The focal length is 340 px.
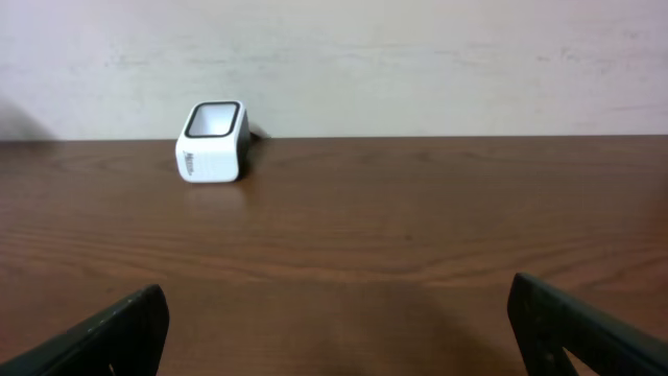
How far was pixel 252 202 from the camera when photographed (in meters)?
0.446

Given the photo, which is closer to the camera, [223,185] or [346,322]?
[346,322]

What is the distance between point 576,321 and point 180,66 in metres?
0.640

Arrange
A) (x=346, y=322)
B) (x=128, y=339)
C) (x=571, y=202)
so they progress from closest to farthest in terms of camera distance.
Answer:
1. (x=128, y=339)
2. (x=346, y=322)
3. (x=571, y=202)

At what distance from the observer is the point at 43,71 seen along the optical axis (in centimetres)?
60.4

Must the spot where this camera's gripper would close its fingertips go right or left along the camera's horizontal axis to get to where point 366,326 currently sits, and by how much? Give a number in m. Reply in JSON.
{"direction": "right", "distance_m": 0.030}

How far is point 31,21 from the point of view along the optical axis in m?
0.561

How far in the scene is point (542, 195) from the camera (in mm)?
426

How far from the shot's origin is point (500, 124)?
1.905 feet

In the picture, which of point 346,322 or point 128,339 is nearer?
point 128,339

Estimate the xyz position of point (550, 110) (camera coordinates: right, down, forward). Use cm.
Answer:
(36.7, -12.7, 56.1)

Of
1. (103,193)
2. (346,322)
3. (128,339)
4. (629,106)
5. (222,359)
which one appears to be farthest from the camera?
(629,106)

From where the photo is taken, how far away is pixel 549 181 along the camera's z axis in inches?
17.88

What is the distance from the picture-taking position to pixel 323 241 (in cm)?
37.0

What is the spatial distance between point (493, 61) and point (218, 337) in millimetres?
537

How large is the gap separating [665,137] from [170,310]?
0.760m

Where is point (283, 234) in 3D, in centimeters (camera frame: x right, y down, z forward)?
(-5.4, 5.4, 38.5)

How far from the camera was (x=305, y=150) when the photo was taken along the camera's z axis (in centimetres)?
57.3

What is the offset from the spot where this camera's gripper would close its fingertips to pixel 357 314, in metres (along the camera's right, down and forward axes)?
(0.023, 0.074, 0.192)

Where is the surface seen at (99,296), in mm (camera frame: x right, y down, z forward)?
(-219, 104, 317)

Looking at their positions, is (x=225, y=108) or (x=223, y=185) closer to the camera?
(x=223, y=185)

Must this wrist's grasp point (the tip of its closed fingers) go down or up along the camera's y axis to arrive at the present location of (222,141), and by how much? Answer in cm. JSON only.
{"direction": "up", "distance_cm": 9.7}

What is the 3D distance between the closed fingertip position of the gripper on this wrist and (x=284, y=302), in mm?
223

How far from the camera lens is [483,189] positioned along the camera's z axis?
44.4 cm

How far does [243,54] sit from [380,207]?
0.348 m

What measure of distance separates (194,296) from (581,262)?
37.1cm

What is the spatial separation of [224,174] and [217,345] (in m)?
0.266
